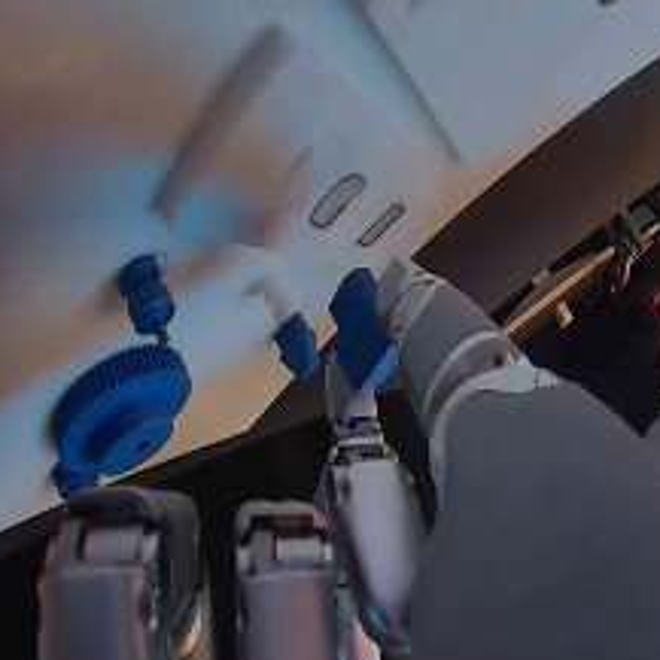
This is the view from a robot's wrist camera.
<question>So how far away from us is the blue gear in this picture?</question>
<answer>about 15.6 cm</answer>
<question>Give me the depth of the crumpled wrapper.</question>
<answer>crumpled wrapper not found</answer>
